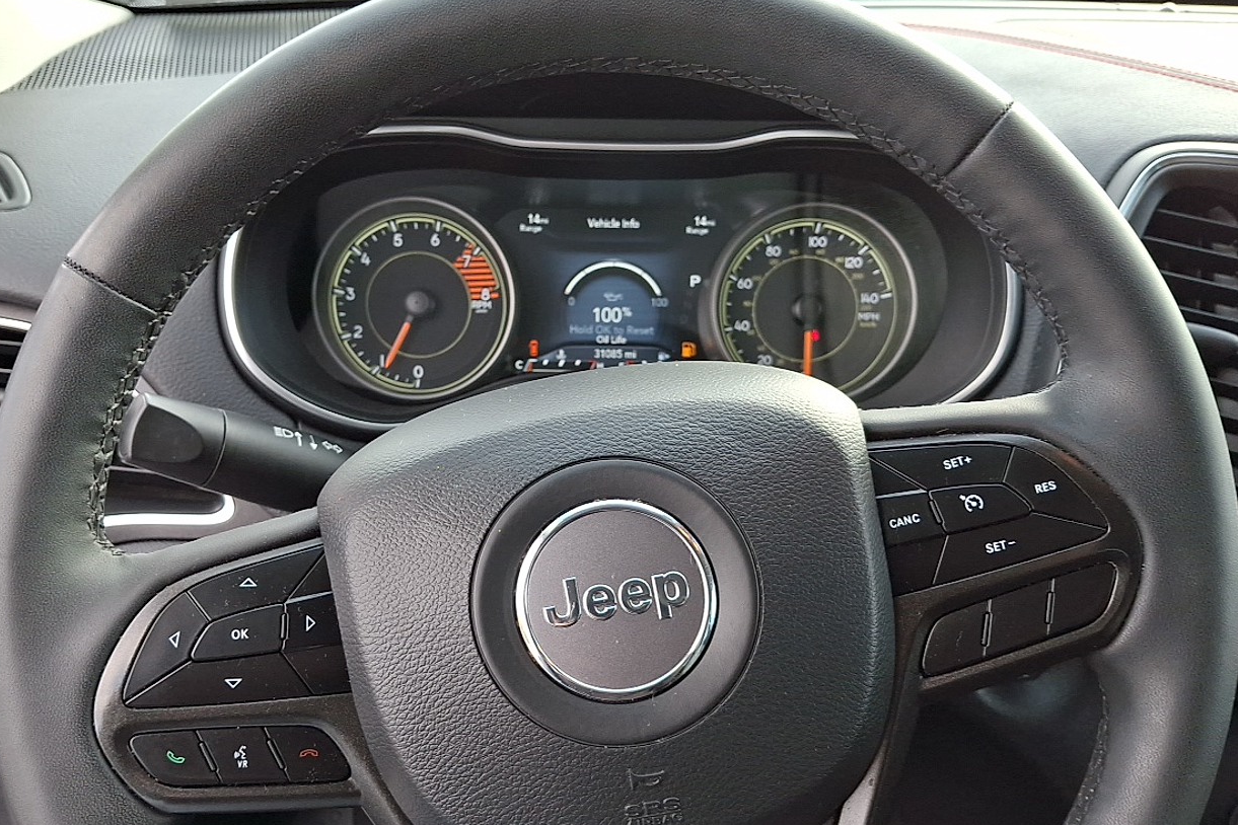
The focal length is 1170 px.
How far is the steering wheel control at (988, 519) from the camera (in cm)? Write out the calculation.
Edge pixels: (887, 557), (1105, 517)
Actual size ≈ 7.1 cm
Size in pixels = √((1105 − 887)² + (557 − 517)²) = 222 px
Distance from the camera = focal length × actual size ÷ size in pixels = 1170 × 7.1 ÷ 222 = 37.4 cm
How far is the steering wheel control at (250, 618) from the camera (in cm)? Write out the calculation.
Edge pixels: (122, 690), (344, 650)
Actual size ≈ 6.9 cm
Size in pixels = √((344 − 122)² + (690 − 650)²) = 226 px
Distance from the camera = focal length × actual size ÷ size in pixels = 1170 × 6.9 ÷ 226 = 35.7 cm
